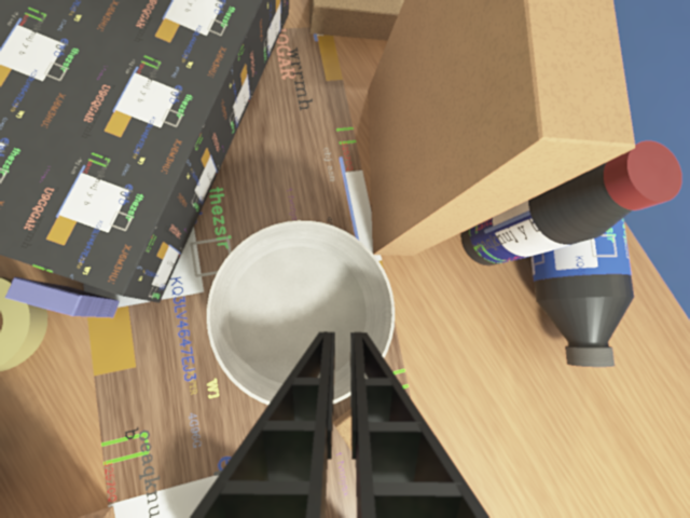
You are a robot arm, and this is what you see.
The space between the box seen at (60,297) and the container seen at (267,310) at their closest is 6 cm.
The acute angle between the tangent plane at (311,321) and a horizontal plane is 0 degrees.
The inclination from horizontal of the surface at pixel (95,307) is 90 degrees.
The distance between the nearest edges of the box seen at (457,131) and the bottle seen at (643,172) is 4 cm.
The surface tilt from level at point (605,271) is 13 degrees.
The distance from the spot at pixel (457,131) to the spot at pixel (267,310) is 18 cm.
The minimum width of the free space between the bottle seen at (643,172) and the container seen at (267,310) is 9 cm.
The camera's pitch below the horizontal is 76 degrees.
